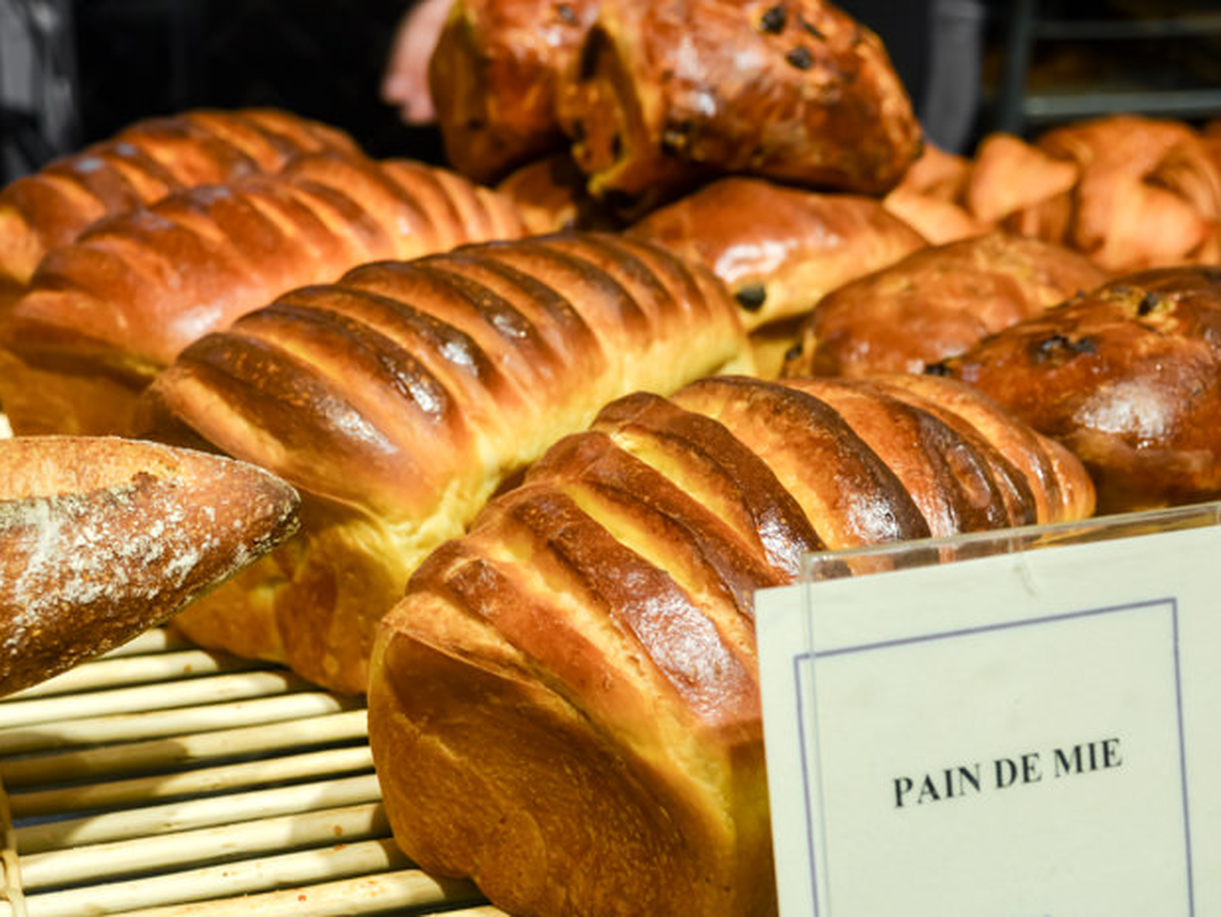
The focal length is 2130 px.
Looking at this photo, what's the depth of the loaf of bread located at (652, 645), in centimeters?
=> 52.8 centimeters.
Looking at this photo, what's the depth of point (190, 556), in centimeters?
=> 58.0 centimeters.
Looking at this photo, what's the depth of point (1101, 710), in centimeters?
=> 48.7 centimeters.
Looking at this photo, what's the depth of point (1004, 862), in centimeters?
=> 48.3 centimeters.
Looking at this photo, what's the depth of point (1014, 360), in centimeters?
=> 72.0 centimeters.
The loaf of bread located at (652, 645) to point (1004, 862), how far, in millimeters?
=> 101 millimeters.
